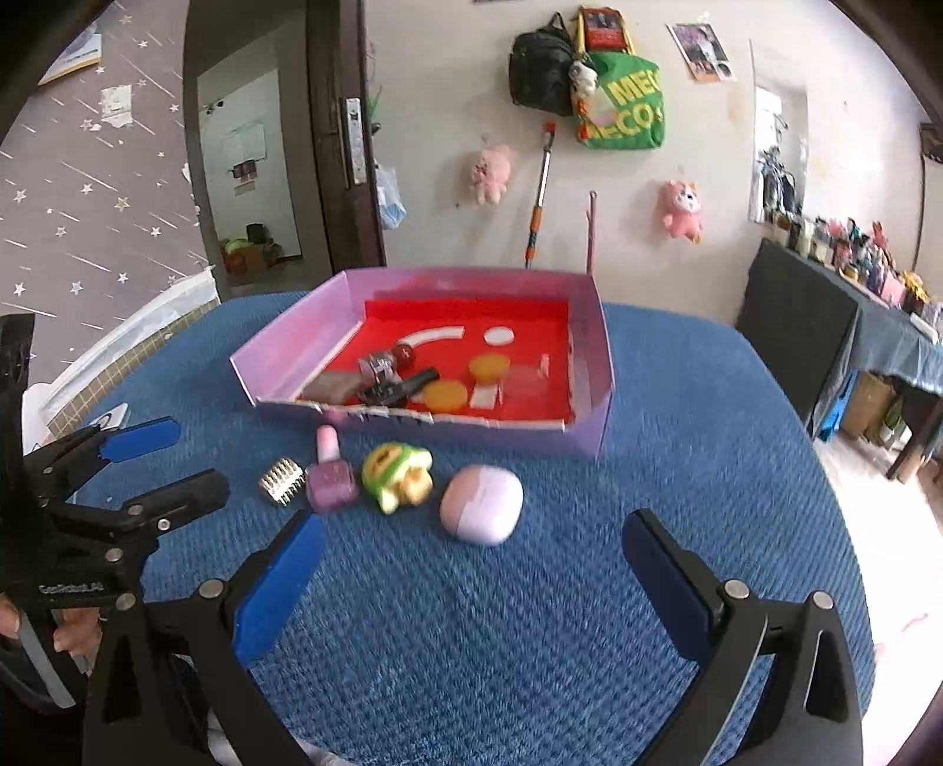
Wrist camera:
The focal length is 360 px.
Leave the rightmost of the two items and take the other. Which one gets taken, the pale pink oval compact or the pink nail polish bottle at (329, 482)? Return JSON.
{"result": "the pink nail polish bottle"}
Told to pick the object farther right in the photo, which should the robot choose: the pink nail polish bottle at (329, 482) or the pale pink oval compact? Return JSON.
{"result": "the pale pink oval compact"}
